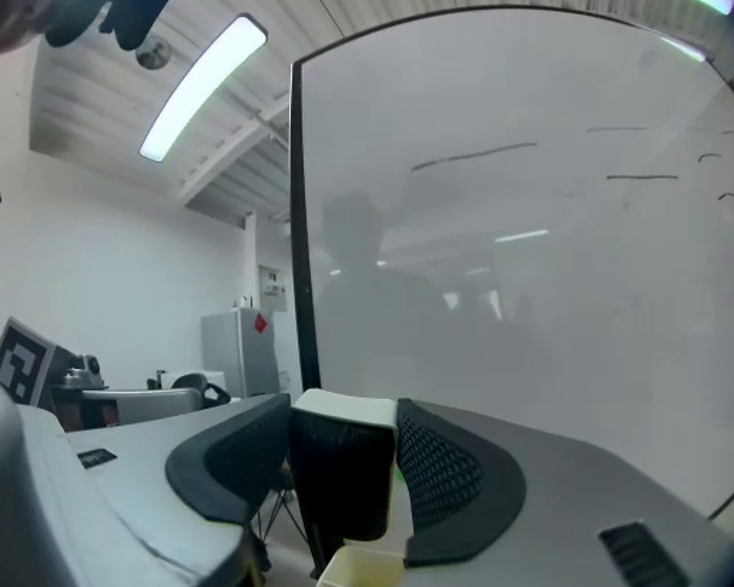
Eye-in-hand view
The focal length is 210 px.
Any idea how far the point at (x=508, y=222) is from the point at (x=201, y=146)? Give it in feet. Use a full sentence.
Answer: The estimated distance from the point at (x=201, y=146) to the point at (x=508, y=222) is 8.2 ft.
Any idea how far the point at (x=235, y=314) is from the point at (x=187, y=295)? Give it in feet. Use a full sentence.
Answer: The estimated distance from the point at (x=187, y=295) to the point at (x=235, y=314) is 2.3 ft.
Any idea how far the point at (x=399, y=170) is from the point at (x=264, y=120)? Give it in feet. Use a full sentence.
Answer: The estimated distance from the point at (x=264, y=120) to the point at (x=399, y=170) is 5.8 ft.
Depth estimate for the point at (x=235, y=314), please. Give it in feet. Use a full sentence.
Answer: Measured from the camera, the point at (x=235, y=314) is 5.9 ft away.
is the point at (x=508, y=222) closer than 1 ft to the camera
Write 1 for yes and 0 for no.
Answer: 1
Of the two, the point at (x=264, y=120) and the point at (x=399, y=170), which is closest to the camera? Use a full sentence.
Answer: Depth-wise, of the point at (x=264, y=120) and the point at (x=399, y=170), the nearer is the point at (x=399, y=170).
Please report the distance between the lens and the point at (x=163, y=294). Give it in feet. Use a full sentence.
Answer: The photo places the point at (x=163, y=294) at a depth of 5.3 ft.
